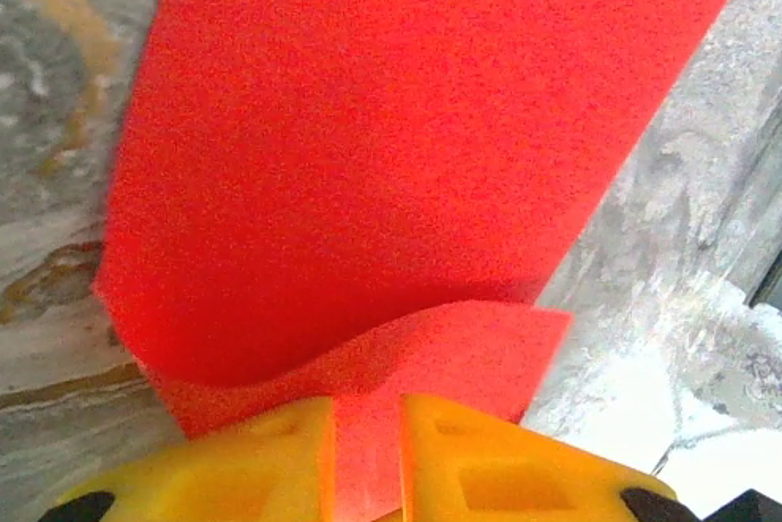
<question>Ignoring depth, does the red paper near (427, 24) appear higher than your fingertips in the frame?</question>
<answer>Yes.</answer>
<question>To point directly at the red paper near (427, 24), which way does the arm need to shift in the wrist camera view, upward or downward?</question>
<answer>Up, toward the red paper near (427, 24).</answer>
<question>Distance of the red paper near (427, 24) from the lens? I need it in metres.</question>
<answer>I'd estimate 0.07 m.</answer>
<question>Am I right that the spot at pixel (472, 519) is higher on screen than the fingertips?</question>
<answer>No.</answer>
